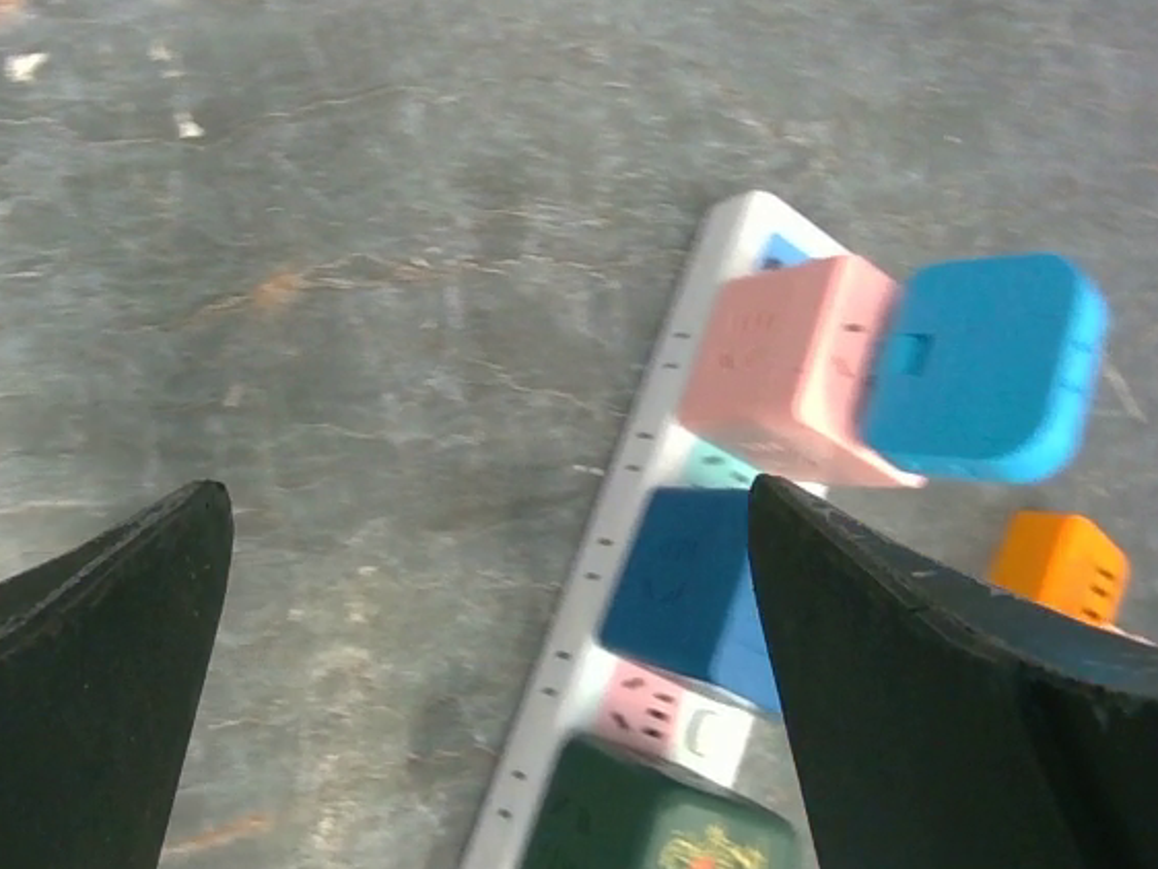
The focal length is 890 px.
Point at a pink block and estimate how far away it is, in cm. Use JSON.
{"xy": [796, 320], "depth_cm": 28.3}
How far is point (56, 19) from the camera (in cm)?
26.3
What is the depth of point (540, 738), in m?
0.297
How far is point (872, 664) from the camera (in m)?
0.099
